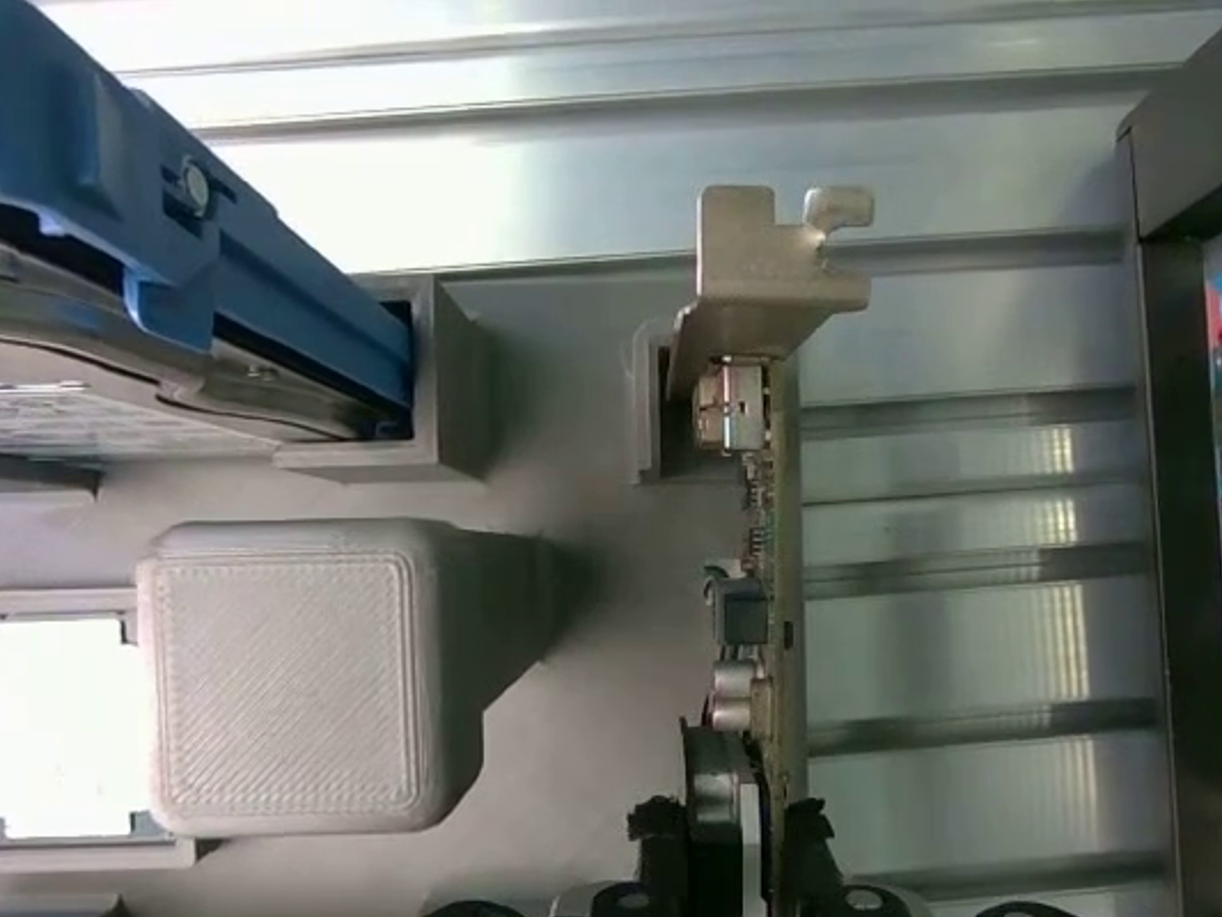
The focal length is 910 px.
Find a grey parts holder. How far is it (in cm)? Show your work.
Position in the image: (333, 656)
Opposite edges: (343, 521), (351, 831)
Size in the image = sqrt((351 - 343)^2 + (831 - 521)^2) = 310 px
Real size ≈ 2.8 cm
Distance = focal length * real size / size in the image = 910 * 2.8 / 310 = 8.2 cm
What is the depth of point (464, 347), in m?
0.198
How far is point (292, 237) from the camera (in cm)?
12.1
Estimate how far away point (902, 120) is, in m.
0.224
